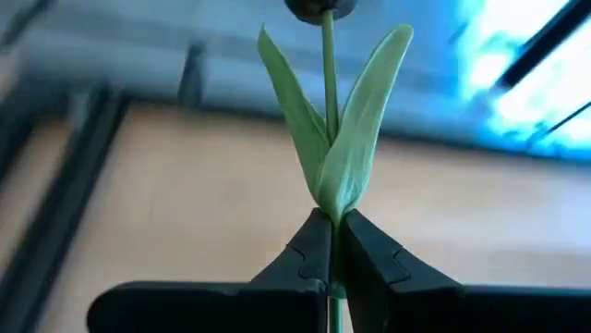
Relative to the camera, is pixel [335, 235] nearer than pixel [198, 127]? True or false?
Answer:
True.
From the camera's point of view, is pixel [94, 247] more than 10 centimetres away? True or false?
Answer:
True.
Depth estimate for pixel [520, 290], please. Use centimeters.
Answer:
3.5 centimetres.
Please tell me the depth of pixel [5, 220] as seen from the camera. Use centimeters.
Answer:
19.6 centimetres.
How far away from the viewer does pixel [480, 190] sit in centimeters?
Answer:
35.7 centimetres.
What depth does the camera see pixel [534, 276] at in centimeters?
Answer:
30.3 centimetres.
